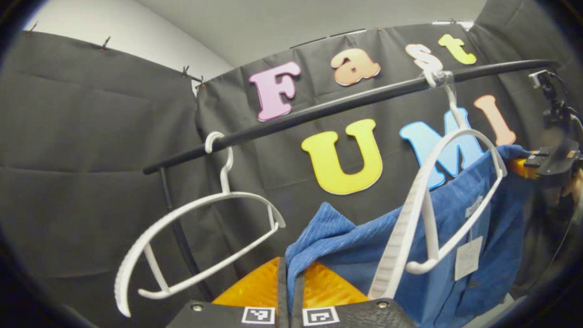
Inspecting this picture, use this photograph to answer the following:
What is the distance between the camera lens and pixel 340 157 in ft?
2.92

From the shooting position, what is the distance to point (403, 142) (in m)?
0.80

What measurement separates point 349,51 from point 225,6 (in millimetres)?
1724

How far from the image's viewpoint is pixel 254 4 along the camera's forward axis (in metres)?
1.59

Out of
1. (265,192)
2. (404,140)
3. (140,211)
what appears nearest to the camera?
(140,211)

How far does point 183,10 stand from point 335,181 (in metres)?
2.48

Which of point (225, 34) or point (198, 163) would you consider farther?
point (225, 34)

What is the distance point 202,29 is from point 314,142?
229.3 centimetres

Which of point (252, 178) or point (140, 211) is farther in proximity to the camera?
point (252, 178)

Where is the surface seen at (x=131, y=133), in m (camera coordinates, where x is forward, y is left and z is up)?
(0.715, 0.726, 0.143)

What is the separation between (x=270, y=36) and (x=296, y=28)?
0.36 meters

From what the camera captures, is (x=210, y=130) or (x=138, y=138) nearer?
(x=138, y=138)

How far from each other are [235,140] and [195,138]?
99.3 cm

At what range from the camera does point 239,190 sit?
3.365ft

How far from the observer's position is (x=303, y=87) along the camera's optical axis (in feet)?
3.41

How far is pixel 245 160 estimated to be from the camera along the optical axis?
41.42 inches

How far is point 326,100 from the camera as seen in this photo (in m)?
0.98

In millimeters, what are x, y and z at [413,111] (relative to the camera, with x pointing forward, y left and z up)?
(797, -565, 259)

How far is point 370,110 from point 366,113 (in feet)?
0.09

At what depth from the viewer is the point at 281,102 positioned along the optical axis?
106.8 cm

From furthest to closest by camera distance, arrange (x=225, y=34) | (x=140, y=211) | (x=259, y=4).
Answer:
(x=225, y=34)
(x=259, y=4)
(x=140, y=211)

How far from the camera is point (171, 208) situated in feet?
1.12

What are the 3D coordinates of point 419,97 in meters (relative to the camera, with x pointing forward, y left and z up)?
(0.797, -0.617, 0.344)
